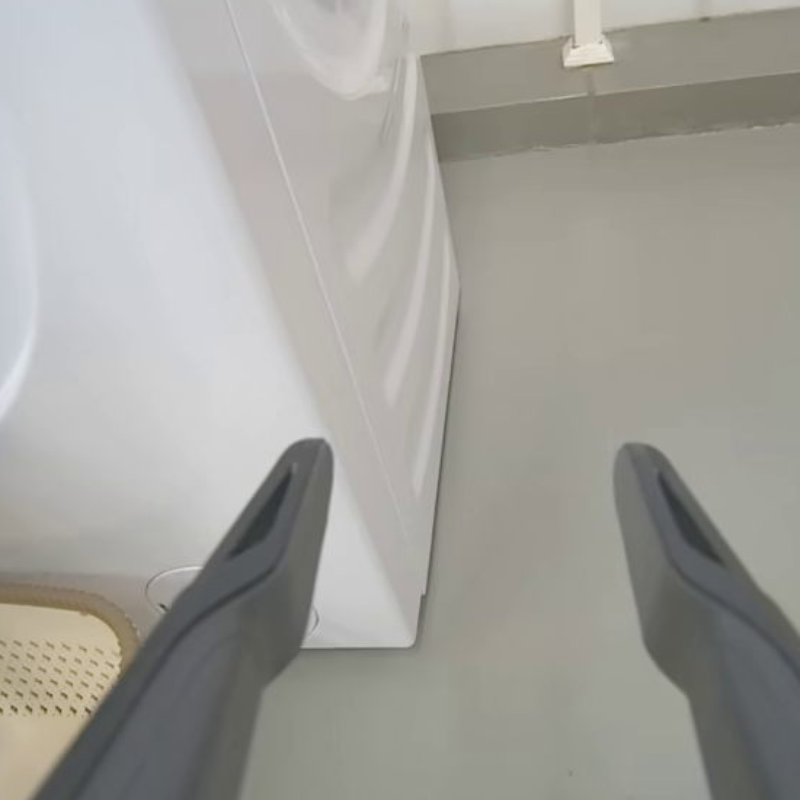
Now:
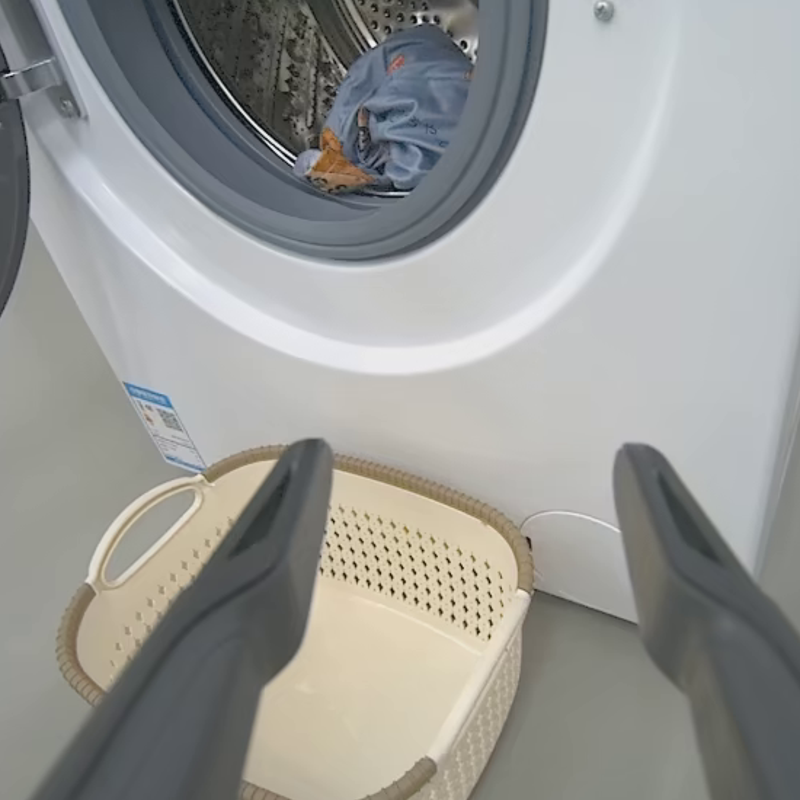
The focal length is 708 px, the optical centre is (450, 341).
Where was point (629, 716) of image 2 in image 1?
[308, 754]
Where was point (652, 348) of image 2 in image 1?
[146, 379]
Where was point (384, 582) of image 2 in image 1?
[31, 703]
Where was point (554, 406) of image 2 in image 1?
[92, 466]
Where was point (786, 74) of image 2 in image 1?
[95, 40]
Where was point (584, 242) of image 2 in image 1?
[18, 278]
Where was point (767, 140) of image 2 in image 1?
[120, 122]
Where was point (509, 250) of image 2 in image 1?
out of view
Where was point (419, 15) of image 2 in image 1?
out of view
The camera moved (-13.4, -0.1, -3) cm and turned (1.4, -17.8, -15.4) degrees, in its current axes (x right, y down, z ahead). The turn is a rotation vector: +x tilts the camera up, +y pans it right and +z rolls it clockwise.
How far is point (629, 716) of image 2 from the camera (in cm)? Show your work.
In image 1: (308, 754)
Lens distortion: small
Without the rotation = (308, 754) rotated by (-1.4, 17.8, 15.4) degrees = (423, 739)
Shift in x = 423 − 629 = -206 px
Pixels from centre = 423 − 450 = -27 px
Depth = (focal length × move right − pixels from centre × move ahead) / shift = (708 × (-13.4) − (-27) × (-3)) / (-206) = (-9487.2 − 81) / (-206) = -9568.2 / (-206) = 46.4 cm
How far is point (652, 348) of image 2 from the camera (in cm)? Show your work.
In image 1: (146, 379)
Lens distortion: small
Without the rotation = (146, 379) rotated by (-1.4, 17.8, 15.4) degrees = (379, 345)
Shift in x = 379 − 652 = -273 px
Pixels from centre = 379 − 450 = -71 px
Depth = (focal length × move right − pixels from centre × move ahead) / shift = (708 × (-13.4) − (-71) × (-3)) / (-273) = (-9487.2 − 213) / (-273) = -9700.2 / (-273) = 35.5 cm
